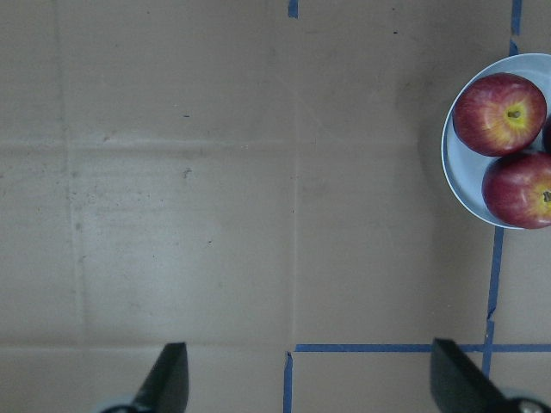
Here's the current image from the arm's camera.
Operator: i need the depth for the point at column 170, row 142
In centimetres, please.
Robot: 43.8
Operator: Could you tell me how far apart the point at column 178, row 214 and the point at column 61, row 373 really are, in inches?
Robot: 9.6
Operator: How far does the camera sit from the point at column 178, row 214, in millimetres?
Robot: 450
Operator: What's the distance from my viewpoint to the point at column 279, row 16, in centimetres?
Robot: 41.9
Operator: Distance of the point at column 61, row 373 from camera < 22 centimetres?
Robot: No.
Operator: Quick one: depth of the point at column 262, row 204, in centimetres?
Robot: 44.9
